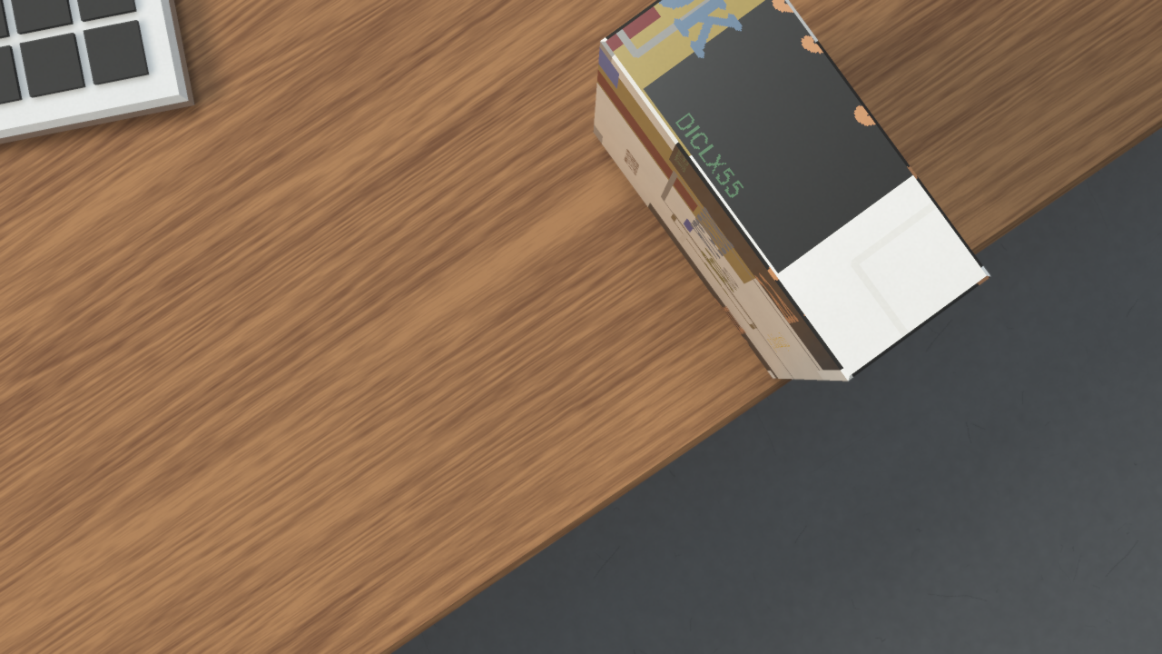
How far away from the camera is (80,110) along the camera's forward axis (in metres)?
0.605

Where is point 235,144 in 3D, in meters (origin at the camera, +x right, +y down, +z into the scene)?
(-0.104, -0.055, 0.619)

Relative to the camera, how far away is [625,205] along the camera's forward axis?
619mm

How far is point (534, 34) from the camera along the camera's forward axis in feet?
2.033

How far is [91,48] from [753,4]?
0.238 meters

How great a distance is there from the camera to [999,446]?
1.433 meters

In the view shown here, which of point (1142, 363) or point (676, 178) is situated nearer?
point (676, 178)

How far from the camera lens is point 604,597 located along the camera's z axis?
143.0cm

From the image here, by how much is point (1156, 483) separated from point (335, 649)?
3.102 ft

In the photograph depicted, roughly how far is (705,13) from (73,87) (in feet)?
0.768

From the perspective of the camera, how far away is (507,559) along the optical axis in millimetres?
616

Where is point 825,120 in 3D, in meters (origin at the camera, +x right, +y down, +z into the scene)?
(0.053, -0.045, 0.447)

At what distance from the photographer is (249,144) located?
619mm

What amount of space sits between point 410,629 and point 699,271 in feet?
0.452

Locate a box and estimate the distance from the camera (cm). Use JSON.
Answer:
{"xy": [777, 183], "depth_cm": 44.6}

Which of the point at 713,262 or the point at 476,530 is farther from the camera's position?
the point at 476,530

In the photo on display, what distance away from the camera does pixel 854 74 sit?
24.40 inches

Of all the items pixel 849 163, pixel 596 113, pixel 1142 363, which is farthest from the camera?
pixel 1142 363
